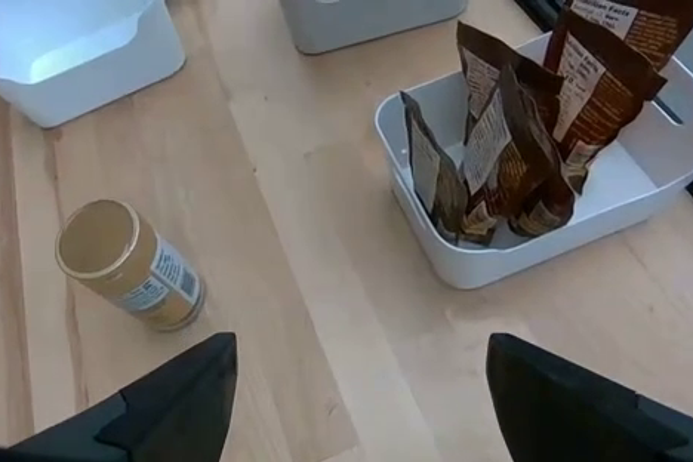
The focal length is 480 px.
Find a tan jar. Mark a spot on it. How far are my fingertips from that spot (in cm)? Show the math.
Where the fingertips would meet: at (364, 350), depth ≈ 10.9 cm
Tan jar: at (116, 256), depth ≈ 29.8 cm
Ahead = object depth - fingertip depth = 29.8 - 10.9 = 18.9 cm
Right of the fingertips ≈ -13.6 cm
Down from the fingertips ≈ -2.6 cm
Total distance = √(ahead² + right² + down²) = √(18.9² + (-13.6)² + (-2.6)²) = 23.4 cm
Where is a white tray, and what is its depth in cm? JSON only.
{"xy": [662, 153], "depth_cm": 34.1}
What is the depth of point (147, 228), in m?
0.31
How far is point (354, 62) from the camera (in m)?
0.47
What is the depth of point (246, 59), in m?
0.50
